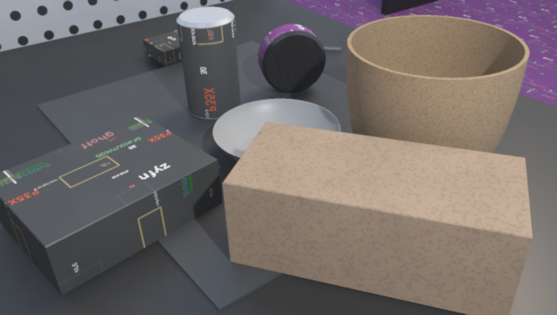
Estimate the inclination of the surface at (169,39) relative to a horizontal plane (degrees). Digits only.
0
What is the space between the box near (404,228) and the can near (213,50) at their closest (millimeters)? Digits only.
162
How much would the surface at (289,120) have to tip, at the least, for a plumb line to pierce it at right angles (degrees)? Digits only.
43
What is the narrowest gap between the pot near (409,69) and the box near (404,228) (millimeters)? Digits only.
36
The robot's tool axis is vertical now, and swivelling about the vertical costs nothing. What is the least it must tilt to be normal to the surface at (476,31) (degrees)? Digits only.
90
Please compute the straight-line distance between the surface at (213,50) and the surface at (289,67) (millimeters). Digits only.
122
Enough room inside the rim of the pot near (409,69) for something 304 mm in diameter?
Nope.
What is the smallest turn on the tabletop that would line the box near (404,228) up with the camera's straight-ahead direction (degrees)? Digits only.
70
